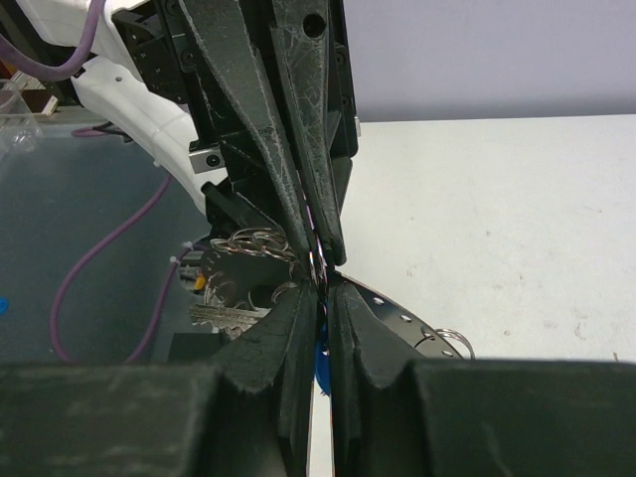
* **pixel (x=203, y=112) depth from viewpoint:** 7.4 inches
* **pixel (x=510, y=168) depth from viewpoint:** 23.9 inches
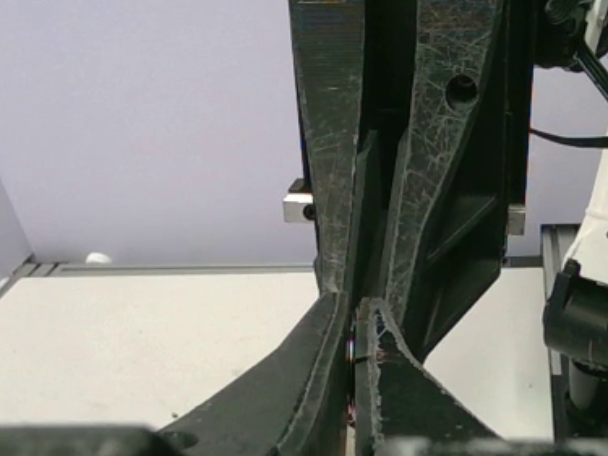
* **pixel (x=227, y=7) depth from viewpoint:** 32.2 inches
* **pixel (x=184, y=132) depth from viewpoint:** 36.2 inches
